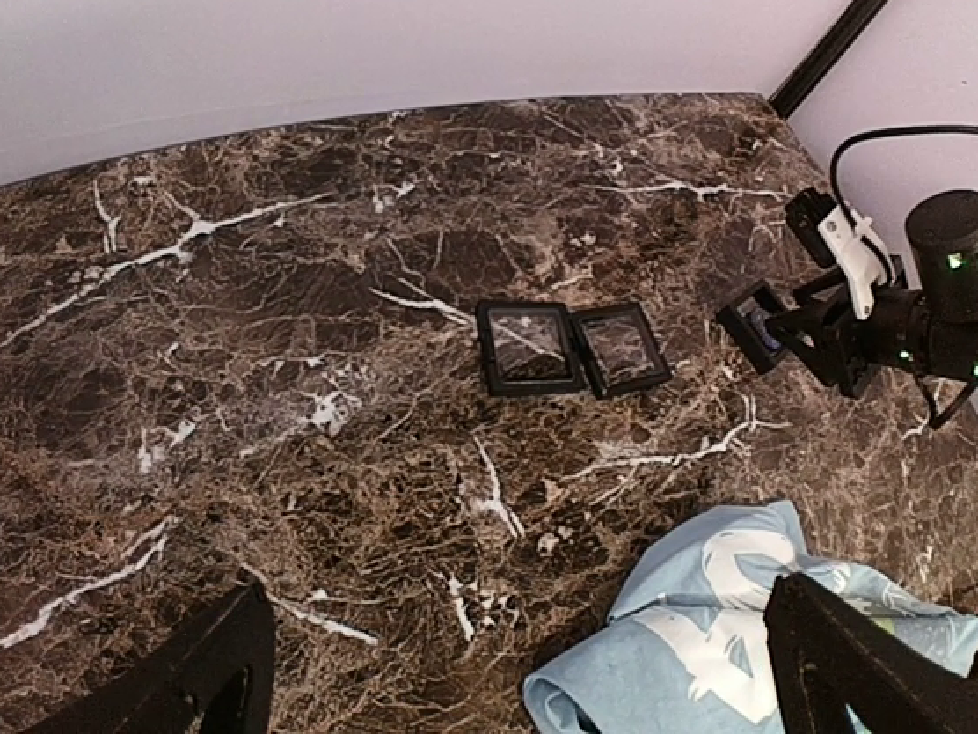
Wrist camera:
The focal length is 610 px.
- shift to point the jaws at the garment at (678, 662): 10.3 cm to the right, 22.3 cm down.
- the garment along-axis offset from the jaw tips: 12.8 cm.
